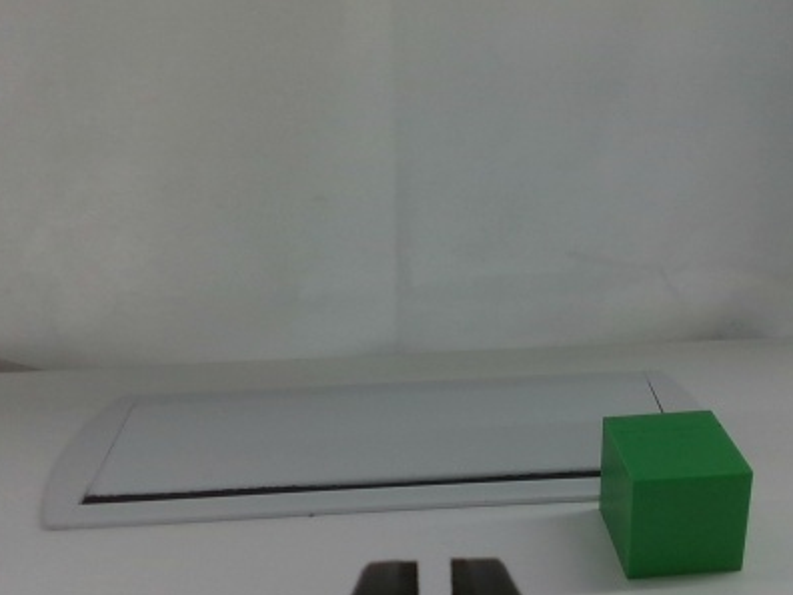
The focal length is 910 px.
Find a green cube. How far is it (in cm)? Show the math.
Pixel: (675, 493)
Edges: (670, 414), (682, 574)
Size in pixels = sqrt((682 - 670)^2 + (574 - 414)^2) = 160 px
True size: about 6.5 cm
Distance = focal length * true size / size in pixels = 910 * 6.5 / 160 = 37.0 cm
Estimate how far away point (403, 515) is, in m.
0.416
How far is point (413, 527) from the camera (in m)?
0.408
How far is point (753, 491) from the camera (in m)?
0.435
